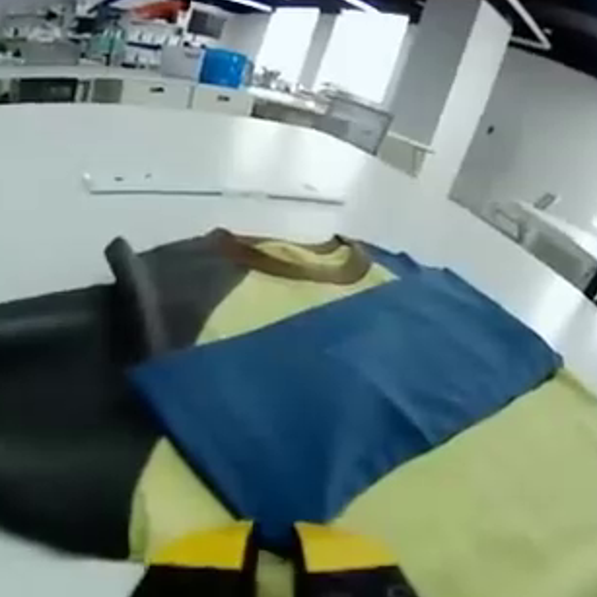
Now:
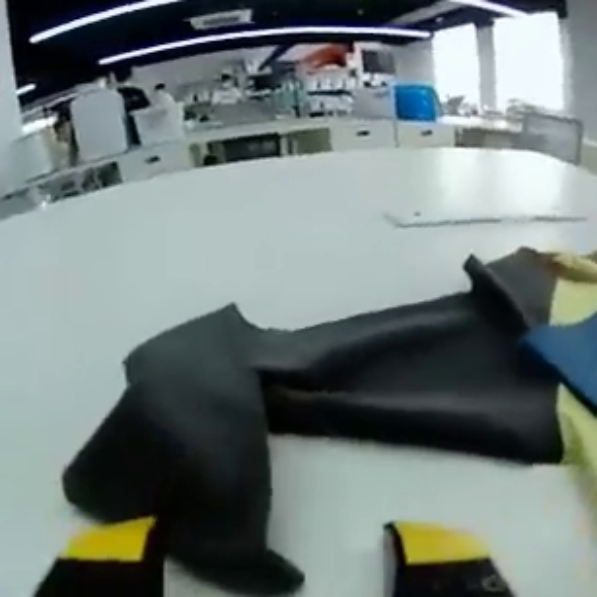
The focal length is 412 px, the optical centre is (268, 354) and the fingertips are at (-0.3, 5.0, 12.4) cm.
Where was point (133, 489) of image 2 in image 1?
out of view
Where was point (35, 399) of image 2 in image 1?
out of view
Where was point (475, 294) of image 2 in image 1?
[114, 290]
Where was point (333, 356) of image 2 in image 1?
out of view
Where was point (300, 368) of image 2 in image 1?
out of view
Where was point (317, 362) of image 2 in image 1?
out of view
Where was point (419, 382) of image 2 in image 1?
out of view
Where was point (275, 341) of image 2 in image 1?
out of view
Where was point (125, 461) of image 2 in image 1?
out of view
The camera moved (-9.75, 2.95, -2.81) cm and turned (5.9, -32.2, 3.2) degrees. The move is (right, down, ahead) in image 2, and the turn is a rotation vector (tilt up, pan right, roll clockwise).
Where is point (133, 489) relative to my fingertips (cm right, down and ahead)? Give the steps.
In image 1: out of view, so can't triangulate
Estimated depth ≈ 13.6 cm
Right of the camera ≈ -4.8 cm
Down from the camera ≈ 4.8 cm
From the fingertips = (right, down, depth) − fingertips = (-4.8, 4.8, 13.6) − (-0.3, 5.0, 12.4) = (-4.5, -0.2, 1.2) cm
Between the fingers? maybe
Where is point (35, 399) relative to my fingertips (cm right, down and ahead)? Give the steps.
In image 1: out of view, so can't triangulate
Estimated depth ≈ 21.7 cm
Right of the camera ≈ -13.9 cm
Down from the camera ≈ 2.7 cm
From the fingertips = (right, down, depth) − fingertips = (-13.9, 2.7, 21.7) − (-0.3, 5.0, 12.4) = (-13.6, -2.3, 9.3) cm
Between the fingers? no
